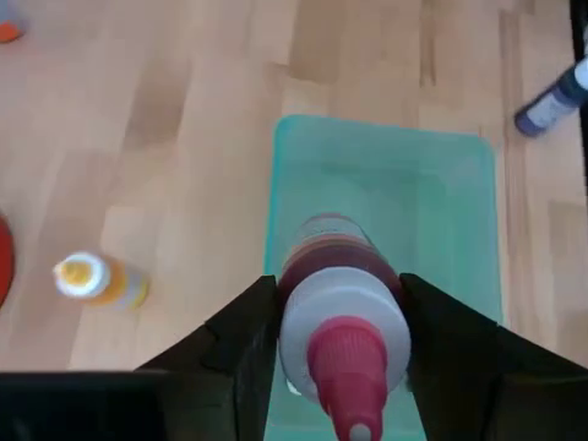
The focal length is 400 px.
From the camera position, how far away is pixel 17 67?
37.2cm

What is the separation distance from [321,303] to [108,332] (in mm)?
292

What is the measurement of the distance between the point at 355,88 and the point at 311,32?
0.256 ft

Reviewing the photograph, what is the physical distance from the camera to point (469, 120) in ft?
1.33

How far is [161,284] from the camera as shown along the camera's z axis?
13.09 inches

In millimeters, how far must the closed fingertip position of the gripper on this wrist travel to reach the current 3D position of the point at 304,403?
243

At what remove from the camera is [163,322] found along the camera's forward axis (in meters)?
0.32

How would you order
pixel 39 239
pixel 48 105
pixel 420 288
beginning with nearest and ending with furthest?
pixel 420 288
pixel 39 239
pixel 48 105

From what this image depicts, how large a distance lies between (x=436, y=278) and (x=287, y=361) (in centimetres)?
30.5

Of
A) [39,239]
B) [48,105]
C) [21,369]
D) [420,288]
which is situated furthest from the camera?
[48,105]

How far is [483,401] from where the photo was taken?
61 millimetres

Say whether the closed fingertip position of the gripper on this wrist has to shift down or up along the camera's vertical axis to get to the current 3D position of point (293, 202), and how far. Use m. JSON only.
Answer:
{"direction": "up", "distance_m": 0.036}

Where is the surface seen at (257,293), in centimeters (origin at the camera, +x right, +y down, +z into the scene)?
(-0.8, 1.6, 8.9)

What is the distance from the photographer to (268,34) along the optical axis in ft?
1.34

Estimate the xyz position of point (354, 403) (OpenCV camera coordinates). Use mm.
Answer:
(11, 32, 69)

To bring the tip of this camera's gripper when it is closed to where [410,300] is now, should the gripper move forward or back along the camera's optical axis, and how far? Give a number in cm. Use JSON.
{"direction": "back", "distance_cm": 1.9}

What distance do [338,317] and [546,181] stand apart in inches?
16.03

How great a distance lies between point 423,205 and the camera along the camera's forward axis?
37.5 cm

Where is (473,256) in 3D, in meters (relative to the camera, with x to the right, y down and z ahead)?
(0.168, 0.034, 0.366)

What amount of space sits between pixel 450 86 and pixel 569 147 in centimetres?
14.2

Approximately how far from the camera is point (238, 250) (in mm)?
347

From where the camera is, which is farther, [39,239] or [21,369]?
[39,239]

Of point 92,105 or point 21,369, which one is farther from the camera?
point 92,105

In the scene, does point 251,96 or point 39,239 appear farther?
point 251,96

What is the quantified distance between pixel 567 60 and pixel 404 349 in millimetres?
509

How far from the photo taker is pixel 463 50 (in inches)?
16.94

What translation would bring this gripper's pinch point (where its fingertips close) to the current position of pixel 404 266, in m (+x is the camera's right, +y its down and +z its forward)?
(0.087, 0.021, 0.248)
